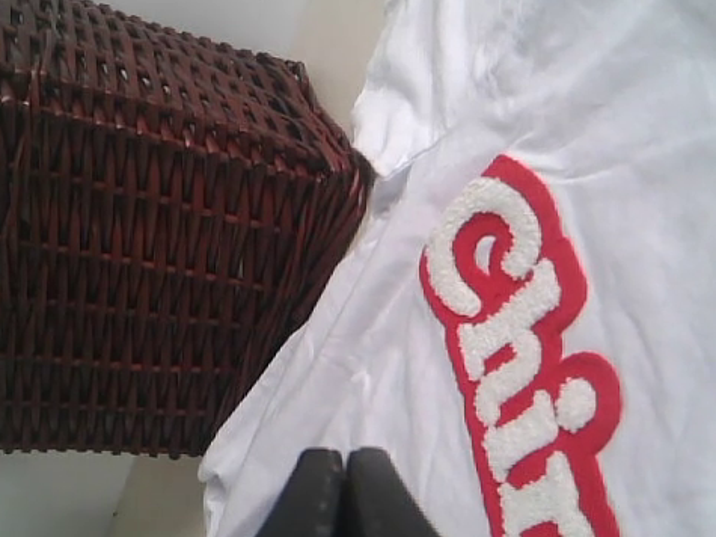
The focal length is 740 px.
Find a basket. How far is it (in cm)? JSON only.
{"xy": [56, 220], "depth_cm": 43.6}
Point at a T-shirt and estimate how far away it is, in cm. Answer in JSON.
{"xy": [704, 190], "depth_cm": 24.6}
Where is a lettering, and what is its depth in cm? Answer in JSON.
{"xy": [531, 401], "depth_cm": 30.3}
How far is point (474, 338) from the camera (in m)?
0.342
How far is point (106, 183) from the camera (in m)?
0.432
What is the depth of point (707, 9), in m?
0.257
